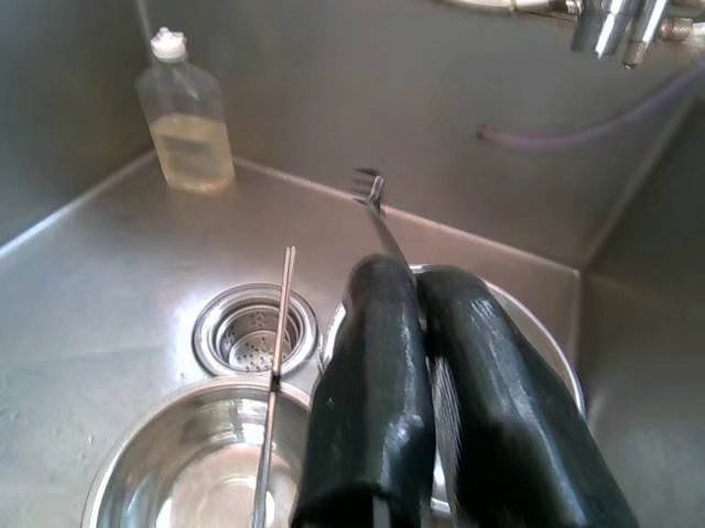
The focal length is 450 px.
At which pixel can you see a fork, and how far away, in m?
(375, 202), 0.503 m

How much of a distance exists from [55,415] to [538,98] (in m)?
0.45

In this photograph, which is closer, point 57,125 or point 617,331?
point 617,331

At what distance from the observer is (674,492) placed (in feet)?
0.61

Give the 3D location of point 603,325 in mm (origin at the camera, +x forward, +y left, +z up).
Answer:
(329, -194, -52)

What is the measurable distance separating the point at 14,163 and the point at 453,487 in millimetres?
483

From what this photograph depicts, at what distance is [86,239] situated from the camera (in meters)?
0.45

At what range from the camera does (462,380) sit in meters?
0.06

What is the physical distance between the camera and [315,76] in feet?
1.43

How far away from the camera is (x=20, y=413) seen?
32.3 cm

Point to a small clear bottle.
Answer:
(186, 116)

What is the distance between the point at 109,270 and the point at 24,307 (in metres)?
0.07

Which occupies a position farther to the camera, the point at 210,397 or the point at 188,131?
the point at 188,131

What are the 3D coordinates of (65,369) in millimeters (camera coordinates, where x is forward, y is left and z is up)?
(349, 228, -90)

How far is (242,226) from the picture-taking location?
0.48 meters

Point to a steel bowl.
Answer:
[177,484]

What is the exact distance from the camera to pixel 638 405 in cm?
23.9

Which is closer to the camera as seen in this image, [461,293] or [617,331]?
[461,293]

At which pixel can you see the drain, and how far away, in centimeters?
[255,329], 39.9 centimeters

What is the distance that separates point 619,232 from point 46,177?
0.54 meters

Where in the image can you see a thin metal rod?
(273,378)

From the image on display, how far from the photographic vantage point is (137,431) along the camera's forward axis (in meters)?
0.26
